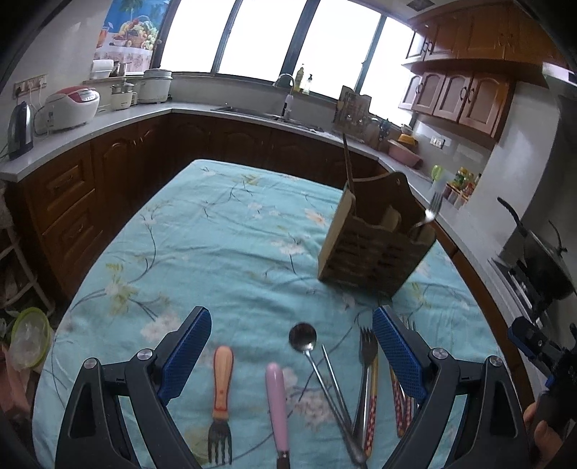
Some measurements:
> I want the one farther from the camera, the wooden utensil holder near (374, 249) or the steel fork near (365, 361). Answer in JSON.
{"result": "wooden utensil holder"}
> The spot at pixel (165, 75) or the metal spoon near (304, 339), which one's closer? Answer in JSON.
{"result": "metal spoon near (304, 339)"}
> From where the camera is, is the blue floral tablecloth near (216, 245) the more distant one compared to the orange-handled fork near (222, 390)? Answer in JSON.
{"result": true}
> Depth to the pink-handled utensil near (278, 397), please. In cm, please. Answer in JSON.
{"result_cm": 16.4}
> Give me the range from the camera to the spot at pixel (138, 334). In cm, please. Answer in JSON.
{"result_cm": 16.5}
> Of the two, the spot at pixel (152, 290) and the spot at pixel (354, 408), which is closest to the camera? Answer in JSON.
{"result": "spot at pixel (354, 408)"}
